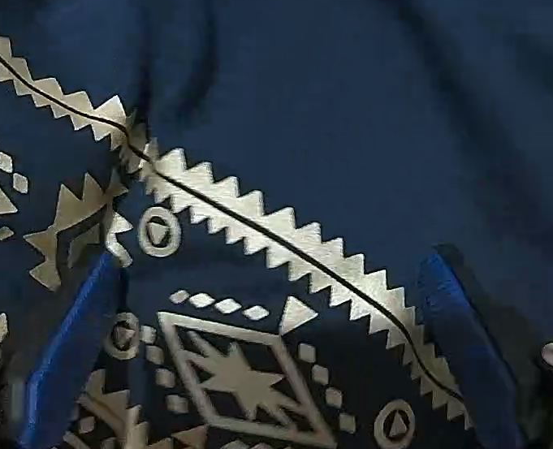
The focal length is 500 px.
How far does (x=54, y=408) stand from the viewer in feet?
0.25

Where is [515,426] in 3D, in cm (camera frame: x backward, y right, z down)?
(-6.4, 3.5, 3.1)

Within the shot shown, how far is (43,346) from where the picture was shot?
78 millimetres

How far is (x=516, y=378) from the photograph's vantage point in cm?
6.8

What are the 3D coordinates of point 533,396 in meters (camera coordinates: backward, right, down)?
(-0.066, 0.038, 0.028)

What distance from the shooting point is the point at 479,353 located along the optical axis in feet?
0.26

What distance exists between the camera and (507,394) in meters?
0.07

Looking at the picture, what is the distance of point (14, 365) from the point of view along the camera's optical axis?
73mm

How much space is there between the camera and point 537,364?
7.0cm

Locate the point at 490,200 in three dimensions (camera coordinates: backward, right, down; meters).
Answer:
(-0.132, 0.060, -0.005)

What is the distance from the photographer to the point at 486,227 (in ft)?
0.43

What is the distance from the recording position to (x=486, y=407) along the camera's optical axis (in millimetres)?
74
